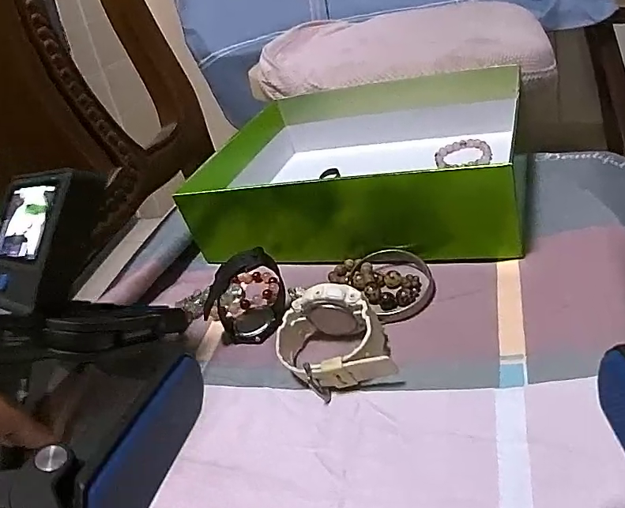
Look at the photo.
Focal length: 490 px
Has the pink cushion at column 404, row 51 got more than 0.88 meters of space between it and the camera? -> No.
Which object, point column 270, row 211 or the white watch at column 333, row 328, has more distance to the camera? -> Point column 270, row 211.
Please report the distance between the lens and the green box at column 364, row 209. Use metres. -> Roughly 0.326 meters.
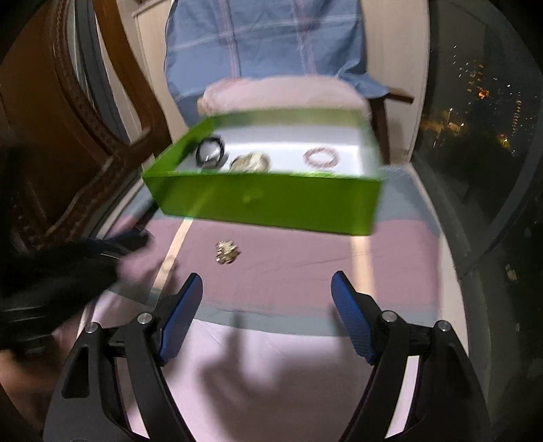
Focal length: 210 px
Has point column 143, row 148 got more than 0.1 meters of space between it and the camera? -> Yes.
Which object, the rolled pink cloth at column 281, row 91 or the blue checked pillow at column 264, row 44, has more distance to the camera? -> The blue checked pillow.
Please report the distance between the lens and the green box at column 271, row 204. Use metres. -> Roughly 0.205 meters.
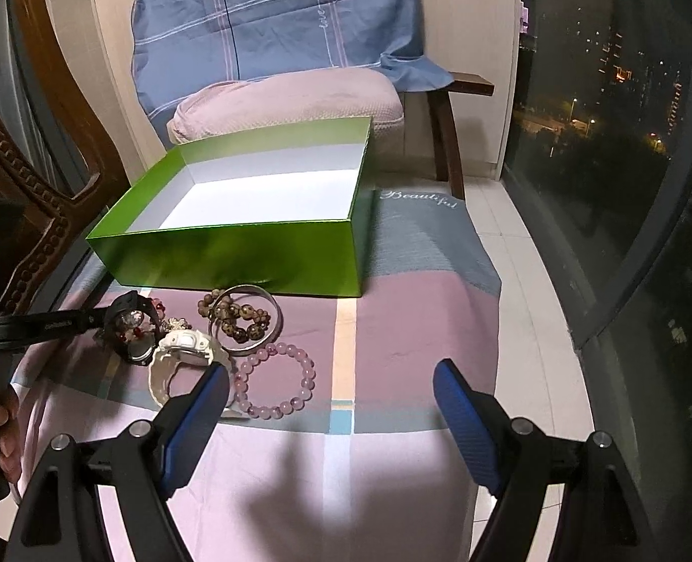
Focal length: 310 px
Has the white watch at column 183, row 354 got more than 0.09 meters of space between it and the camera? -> Yes.
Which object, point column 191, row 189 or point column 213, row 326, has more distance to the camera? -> Point column 191, row 189.
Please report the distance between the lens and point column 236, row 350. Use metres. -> Roughly 0.207 meters.
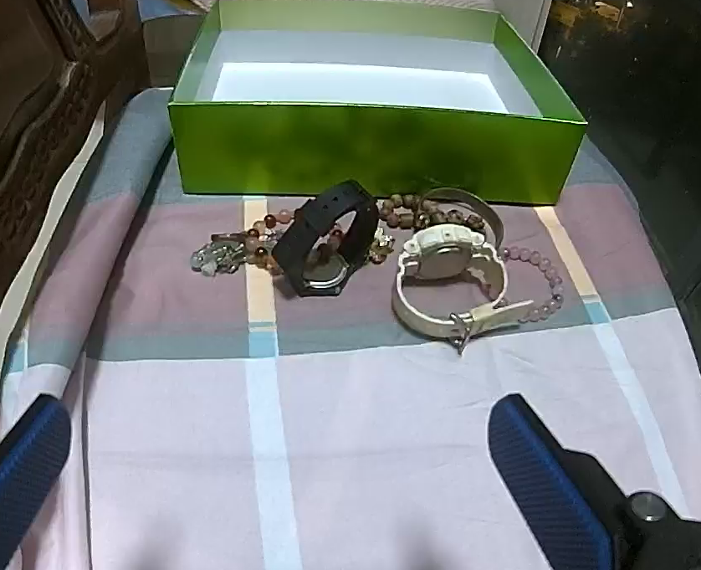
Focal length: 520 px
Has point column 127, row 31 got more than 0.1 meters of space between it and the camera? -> Yes.
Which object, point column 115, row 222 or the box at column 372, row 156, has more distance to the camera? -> The box at column 372, row 156.
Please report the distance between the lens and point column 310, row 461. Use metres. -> Roughly 0.227 meters.
